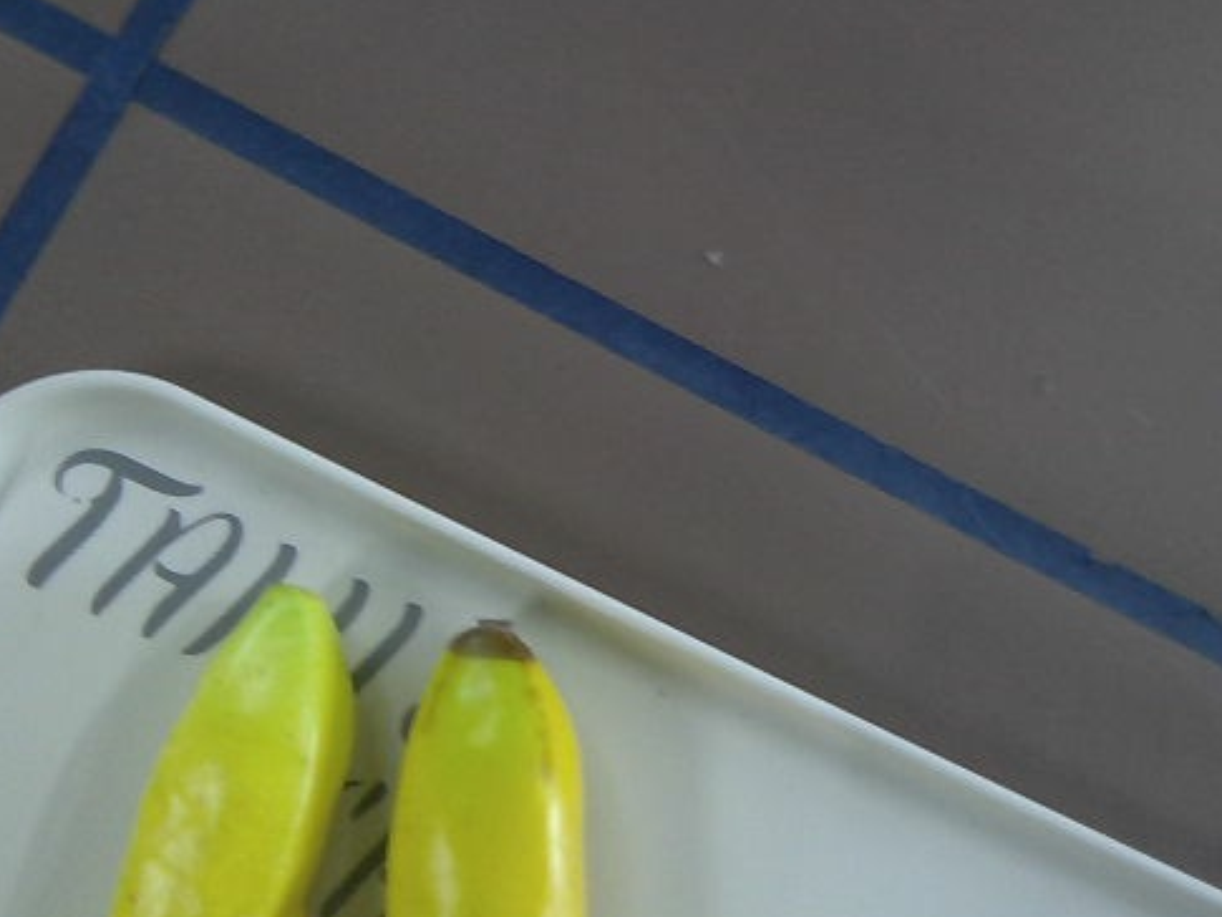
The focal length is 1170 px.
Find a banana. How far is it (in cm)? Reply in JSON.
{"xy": [487, 842], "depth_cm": 20.6}
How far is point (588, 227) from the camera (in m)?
0.251
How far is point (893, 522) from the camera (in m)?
0.255
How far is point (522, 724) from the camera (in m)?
0.212
